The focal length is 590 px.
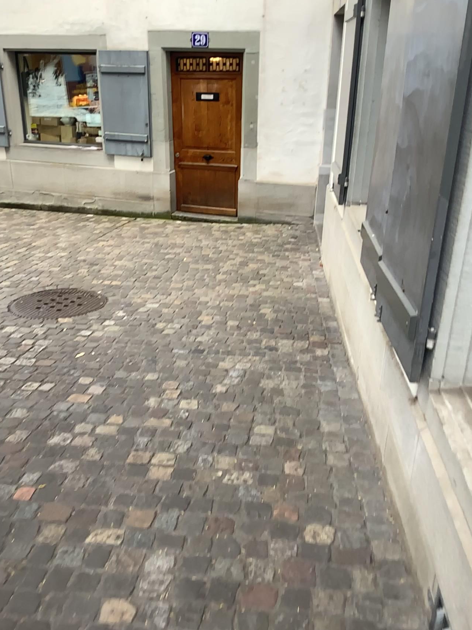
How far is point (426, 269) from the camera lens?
187cm

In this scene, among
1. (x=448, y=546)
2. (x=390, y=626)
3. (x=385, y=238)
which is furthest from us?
(x=385, y=238)

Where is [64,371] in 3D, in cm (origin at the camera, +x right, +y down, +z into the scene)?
(-98, 32, 335)

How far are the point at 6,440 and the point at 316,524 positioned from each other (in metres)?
1.43

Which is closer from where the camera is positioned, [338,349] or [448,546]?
[448,546]

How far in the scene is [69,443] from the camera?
2603 mm

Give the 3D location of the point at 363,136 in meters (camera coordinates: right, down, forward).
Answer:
(0.89, -1.25, 4.11)

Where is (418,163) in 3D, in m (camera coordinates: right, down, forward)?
(0.60, -0.50, 1.94)

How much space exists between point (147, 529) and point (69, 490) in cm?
41

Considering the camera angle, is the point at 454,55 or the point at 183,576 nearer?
the point at 454,55

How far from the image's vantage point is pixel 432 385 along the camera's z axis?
185 cm

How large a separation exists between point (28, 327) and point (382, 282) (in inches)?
103

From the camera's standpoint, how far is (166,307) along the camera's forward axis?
14.3ft

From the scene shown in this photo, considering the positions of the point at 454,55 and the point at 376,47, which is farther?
the point at 376,47

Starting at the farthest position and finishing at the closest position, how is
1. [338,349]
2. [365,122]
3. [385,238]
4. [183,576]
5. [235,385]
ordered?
[365,122], [338,349], [235,385], [385,238], [183,576]

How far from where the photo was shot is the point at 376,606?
173 cm

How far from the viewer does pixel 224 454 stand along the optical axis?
2.51 meters

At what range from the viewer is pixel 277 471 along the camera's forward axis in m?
2.39

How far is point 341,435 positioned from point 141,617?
4.13ft

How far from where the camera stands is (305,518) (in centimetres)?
211

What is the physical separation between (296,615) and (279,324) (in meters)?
2.44

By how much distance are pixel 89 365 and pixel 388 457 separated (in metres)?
1.87

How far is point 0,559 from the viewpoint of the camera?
1.94 meters
